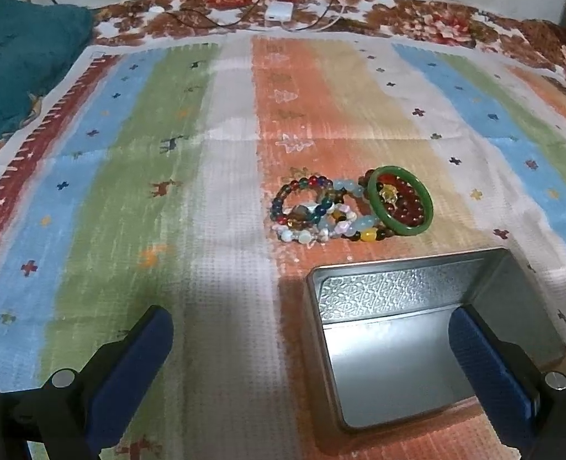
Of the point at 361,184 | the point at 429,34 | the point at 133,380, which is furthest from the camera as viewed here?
the point at 429,34

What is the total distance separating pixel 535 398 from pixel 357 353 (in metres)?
0.165

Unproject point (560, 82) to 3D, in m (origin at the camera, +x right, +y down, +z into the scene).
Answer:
(0.837, -0.444, 0.699)

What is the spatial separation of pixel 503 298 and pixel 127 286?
0.275m

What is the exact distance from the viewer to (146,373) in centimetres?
8.6

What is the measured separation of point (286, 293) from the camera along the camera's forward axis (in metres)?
0.246

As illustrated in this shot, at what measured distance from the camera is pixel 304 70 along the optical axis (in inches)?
20.93

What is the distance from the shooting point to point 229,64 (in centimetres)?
54.3

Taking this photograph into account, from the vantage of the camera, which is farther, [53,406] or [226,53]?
[226,53]

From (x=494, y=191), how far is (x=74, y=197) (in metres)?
0.464

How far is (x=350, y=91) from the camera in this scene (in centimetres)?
48.7

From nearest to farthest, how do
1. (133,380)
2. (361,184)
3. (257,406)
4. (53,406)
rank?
(53,406) → (133,380) → (257,406) → (361,184)

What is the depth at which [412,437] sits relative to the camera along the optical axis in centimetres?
16.3

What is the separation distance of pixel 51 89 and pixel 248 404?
2.142ft

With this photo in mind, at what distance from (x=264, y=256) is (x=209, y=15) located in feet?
2.550

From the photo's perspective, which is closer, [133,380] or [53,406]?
[53,406]

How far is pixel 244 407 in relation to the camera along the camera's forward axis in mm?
186

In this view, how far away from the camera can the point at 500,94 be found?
0.538 metres

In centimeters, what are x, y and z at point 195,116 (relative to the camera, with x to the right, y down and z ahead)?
(-11.7, -14.8, 42.0)

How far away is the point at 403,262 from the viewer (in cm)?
18.5

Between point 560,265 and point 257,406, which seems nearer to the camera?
point 257,406

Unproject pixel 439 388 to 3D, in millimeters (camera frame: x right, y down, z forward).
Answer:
(102, 107, 191)

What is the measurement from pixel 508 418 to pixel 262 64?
1.953ft
